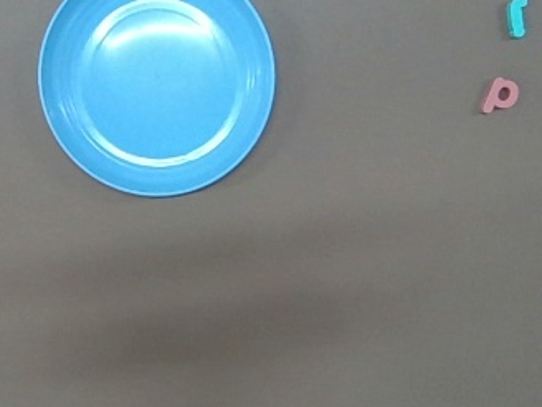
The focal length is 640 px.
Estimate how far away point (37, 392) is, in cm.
61.8
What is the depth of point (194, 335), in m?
0.604
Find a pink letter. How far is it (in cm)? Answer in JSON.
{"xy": [503, 93], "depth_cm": 55.7}
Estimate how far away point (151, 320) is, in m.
0.601
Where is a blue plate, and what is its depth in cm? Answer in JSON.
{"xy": [154, 58], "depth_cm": 55.1}
